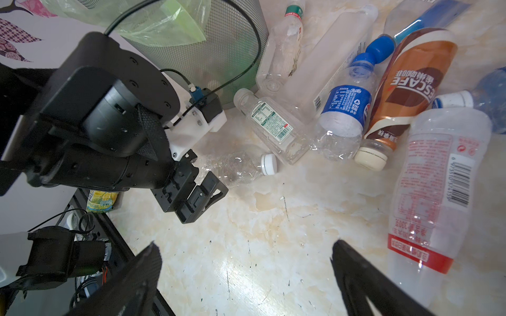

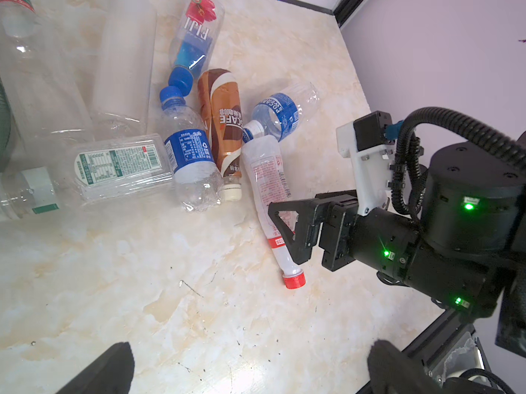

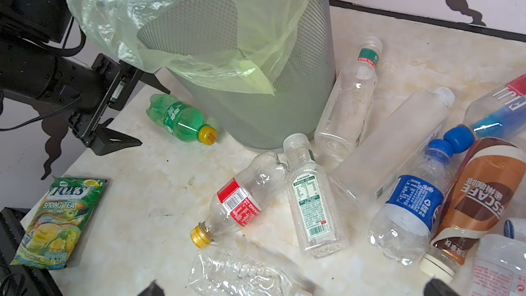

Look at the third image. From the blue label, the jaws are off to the left as seen in the photo.
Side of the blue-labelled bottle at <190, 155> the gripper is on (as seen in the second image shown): right
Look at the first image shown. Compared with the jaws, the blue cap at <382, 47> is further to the right in the image.
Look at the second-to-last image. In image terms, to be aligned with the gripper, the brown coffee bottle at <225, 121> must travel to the right.
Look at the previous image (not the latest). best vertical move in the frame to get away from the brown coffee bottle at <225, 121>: down
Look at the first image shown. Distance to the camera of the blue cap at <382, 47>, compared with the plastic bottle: farther.
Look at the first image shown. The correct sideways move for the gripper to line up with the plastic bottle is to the right.
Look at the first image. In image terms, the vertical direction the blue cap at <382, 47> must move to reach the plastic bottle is down.
